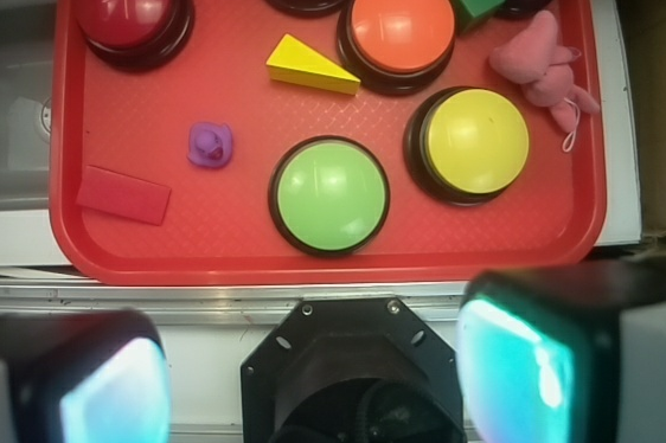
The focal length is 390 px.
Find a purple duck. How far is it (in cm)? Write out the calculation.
Location: (210, 145)
Edges: (188, 144), (232, 147)
Span in the image = √((232 - 188)² + (147 - 144)²) = 44 px
Real span ≈ 3.1 cm
Distance = focal length × real span / span in the image = 390 × 3.1 / 44 = 27.5 cm
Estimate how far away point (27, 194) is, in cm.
29.9
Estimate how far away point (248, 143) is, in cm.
28.4
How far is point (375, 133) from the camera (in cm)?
28.3
